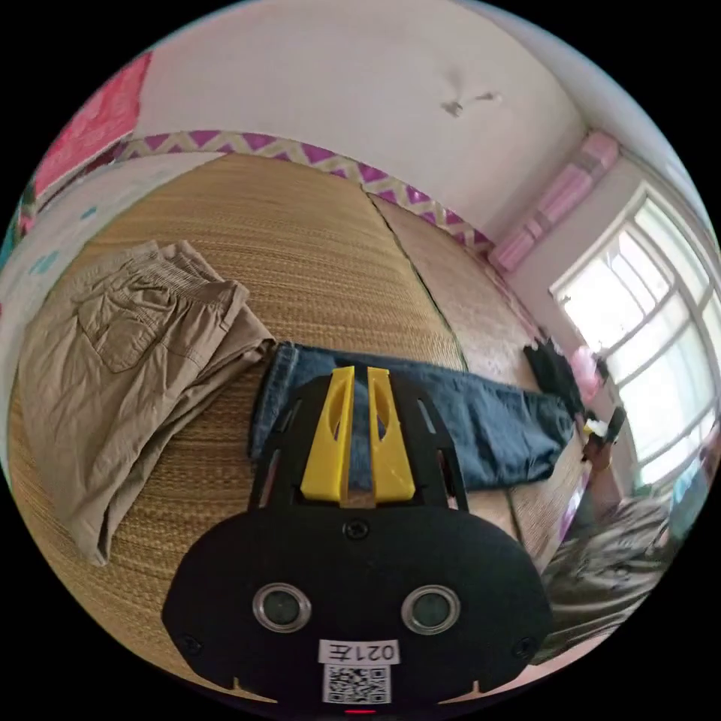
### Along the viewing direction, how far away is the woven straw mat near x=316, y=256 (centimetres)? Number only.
52.6

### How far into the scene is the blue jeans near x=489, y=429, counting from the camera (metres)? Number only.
0.464

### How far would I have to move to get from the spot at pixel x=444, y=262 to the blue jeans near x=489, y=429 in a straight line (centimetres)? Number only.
97.9

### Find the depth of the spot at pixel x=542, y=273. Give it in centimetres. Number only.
158.8

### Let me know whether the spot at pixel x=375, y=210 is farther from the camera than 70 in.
no

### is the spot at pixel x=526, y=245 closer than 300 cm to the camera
yes

